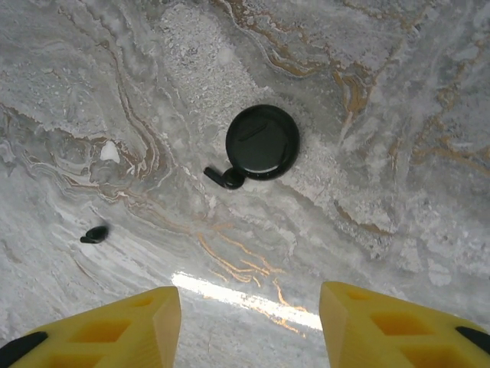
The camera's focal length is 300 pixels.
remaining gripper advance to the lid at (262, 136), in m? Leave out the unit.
0.11
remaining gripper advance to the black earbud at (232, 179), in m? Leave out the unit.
0.12
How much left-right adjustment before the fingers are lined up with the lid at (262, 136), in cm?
1 right
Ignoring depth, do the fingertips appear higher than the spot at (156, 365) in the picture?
yes
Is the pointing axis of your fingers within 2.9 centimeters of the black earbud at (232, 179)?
yes
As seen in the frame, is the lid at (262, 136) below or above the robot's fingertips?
above
